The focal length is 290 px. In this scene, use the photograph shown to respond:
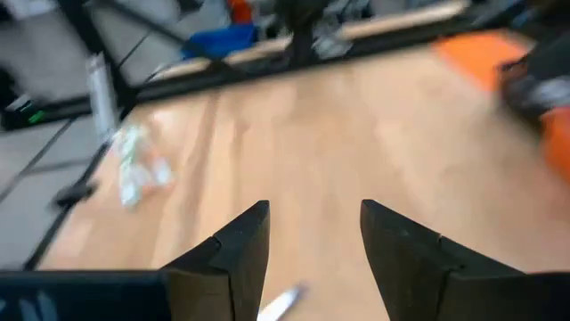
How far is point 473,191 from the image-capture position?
11.43 inches

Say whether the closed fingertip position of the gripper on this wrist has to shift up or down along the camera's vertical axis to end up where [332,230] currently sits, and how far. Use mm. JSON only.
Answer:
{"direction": "down", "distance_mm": 50}

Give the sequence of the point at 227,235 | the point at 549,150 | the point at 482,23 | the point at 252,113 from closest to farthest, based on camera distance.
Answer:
the point at 227,235 → the point at 549,150 → the point at 252,113 → the point at 482,23

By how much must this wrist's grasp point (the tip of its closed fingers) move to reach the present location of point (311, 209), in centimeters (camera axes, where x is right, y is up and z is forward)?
(1.7, -3.4, 20.1)

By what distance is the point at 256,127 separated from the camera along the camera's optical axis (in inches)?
17.49

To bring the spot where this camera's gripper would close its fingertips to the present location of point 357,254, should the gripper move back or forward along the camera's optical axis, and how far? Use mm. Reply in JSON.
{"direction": "forward", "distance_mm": 154}

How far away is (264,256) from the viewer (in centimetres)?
9.1

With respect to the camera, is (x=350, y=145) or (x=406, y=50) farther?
(x=406, y=50)

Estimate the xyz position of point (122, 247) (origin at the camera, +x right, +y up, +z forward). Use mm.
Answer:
(-183, -96, 319)

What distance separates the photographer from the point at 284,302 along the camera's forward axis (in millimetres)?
236

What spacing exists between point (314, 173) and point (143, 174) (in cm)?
24.6

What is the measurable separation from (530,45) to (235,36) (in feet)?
6.622

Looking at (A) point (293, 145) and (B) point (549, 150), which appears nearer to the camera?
(B) point (549, 150)

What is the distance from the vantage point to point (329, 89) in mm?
488

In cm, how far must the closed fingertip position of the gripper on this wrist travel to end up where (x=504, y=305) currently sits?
6.9

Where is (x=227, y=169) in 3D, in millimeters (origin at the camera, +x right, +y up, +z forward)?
(-78, -11, 384)

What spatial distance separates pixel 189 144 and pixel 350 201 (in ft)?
0.873

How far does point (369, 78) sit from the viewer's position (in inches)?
19.32

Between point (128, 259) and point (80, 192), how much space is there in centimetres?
15.8

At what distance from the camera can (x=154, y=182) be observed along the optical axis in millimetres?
392

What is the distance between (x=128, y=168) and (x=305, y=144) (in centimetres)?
26.0

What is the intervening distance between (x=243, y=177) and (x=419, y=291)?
0.312 m

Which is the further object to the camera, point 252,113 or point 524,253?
point 252,113

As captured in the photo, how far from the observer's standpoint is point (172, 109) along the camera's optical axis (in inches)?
21.37

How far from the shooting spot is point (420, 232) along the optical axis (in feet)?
0.249

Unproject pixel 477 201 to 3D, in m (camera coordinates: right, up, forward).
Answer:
(0.189, -0.040, 0.281)

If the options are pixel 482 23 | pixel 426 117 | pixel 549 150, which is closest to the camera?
pixel 549 150
